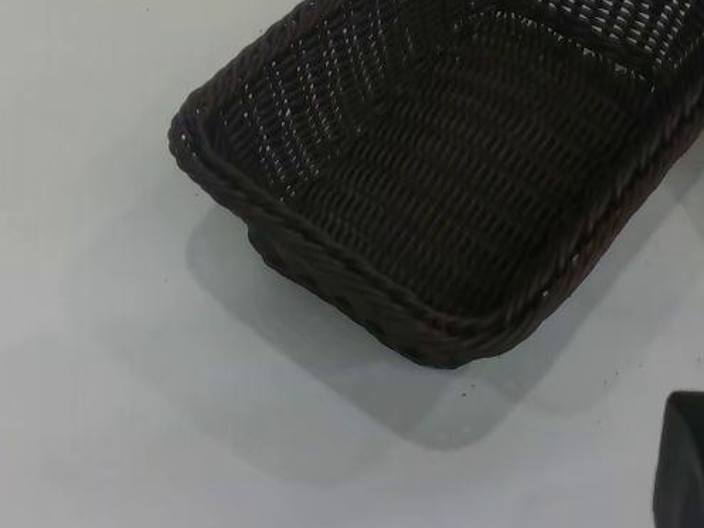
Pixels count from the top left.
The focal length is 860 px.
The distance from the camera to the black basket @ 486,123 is 524 millimetres.
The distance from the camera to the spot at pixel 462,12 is 565 millimetres.
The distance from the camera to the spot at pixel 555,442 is 420 millimetres.
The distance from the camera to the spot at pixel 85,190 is 517 millimetres.
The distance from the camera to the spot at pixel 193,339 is 459 millimetres.
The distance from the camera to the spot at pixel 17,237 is 499 millimetres.
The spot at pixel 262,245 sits 473 millimetres from the camera.
